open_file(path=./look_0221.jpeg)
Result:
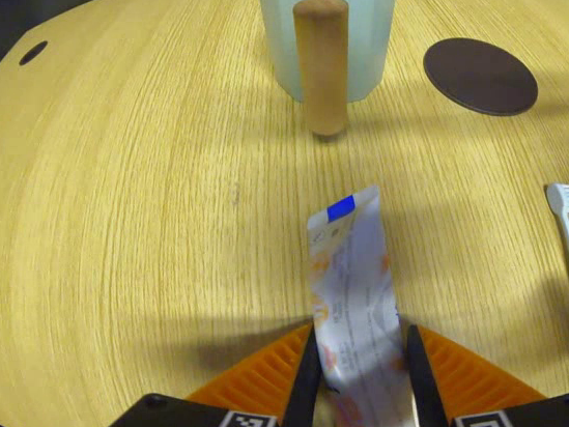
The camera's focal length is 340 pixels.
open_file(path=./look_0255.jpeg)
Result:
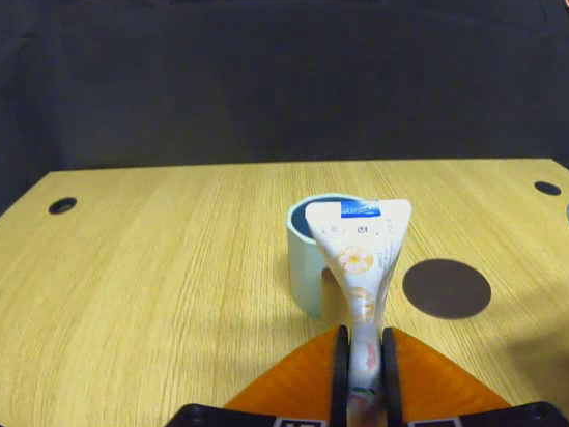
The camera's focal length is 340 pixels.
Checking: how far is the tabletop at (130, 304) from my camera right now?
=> Somewhere near 33.0 centimetres.
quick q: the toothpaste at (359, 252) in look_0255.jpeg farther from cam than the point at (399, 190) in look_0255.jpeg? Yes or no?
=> no
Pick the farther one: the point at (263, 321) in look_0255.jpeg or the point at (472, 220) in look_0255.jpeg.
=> The more distant is the point at (472, 220) in look_0255.jpeg.
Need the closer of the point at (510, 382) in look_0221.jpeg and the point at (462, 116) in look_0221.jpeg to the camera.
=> The closer one is the point at (510, 382) in look_0221.jpeg.
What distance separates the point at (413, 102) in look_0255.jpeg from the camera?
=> Roughly 53.0 centimetres.
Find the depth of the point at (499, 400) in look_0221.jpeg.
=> Roughly 6.6 centimetres.
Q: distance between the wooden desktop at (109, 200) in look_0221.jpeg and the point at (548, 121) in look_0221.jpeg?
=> It's about 34.3 centimetres.
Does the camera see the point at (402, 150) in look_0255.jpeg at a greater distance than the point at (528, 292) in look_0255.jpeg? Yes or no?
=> yes
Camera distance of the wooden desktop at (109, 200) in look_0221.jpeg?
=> Close to 22.3 centimetres.
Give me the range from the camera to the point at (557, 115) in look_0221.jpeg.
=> Somewhere near 18.7 centimetres.
